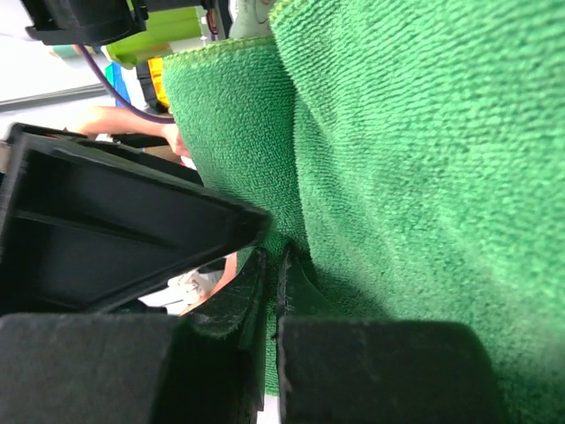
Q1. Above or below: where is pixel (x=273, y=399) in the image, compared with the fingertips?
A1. In the image, pixel (x=273, y=399) is below the fingertips.

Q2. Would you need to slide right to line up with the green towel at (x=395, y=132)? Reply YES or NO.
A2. YES

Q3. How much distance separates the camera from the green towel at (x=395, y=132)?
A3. 7.4 centimeters, roughly.

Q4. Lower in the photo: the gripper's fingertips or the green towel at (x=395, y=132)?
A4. The gripper's fingertips are lower in the photo.

